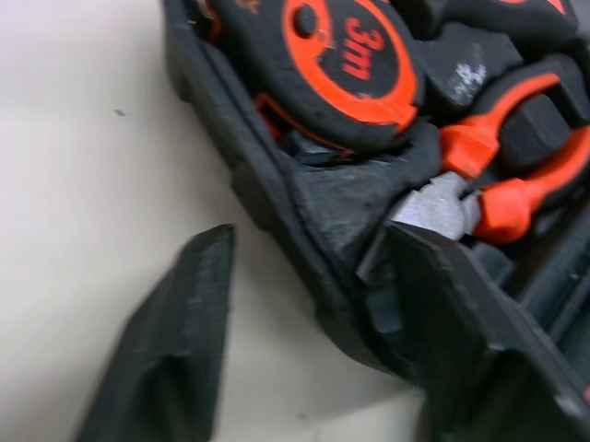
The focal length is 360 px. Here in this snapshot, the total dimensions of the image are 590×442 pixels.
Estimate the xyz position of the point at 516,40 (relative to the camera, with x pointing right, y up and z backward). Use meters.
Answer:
(0.086, 0.069, -0.138)

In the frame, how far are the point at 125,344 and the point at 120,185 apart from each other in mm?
54

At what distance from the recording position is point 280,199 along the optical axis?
0.091m

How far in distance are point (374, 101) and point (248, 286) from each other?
0.208 ft

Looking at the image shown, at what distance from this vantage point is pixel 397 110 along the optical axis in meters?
0.109

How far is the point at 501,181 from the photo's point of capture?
0.129 meters

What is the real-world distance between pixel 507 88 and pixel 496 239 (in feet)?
0.170

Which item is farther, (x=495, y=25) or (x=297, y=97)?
(x=495, y=25)

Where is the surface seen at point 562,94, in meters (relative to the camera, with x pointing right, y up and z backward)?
(0.100, 0.047, -0.133)

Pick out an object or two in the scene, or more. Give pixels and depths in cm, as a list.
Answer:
- case wall [277,211]: 9.2 cm

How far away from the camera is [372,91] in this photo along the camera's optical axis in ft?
0.339

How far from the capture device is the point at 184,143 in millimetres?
109

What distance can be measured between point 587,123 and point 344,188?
0.106m

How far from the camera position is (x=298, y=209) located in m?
0.093

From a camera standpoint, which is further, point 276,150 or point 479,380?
point 276,150

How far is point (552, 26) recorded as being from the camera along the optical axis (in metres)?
0.140

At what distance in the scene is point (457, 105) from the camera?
4.65 inches

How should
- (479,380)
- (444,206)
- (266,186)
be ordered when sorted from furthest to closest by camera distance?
(444,206) → (266,186) → (479,380)
